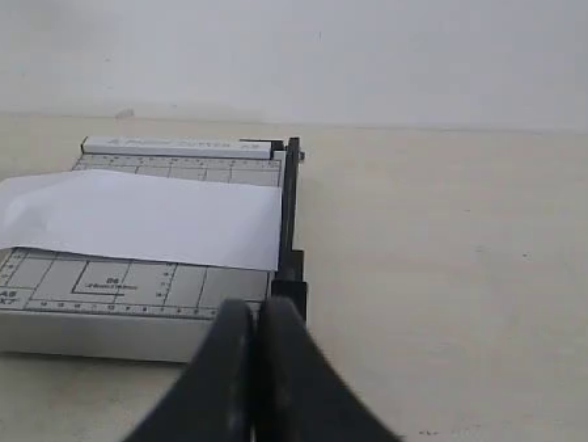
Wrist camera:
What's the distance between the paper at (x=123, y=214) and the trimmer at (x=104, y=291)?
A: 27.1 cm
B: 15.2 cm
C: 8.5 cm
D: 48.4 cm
C
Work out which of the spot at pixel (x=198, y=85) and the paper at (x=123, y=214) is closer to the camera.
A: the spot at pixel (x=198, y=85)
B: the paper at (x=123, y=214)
B
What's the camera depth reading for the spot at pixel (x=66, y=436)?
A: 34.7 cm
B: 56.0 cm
A
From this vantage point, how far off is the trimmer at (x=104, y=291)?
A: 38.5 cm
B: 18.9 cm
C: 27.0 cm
A
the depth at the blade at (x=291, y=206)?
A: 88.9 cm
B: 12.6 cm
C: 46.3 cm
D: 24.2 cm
C
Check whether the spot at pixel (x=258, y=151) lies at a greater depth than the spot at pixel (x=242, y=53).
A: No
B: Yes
A
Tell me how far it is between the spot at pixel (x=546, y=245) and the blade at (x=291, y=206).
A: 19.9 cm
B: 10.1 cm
A
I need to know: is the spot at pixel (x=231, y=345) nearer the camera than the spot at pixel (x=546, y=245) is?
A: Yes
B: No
A
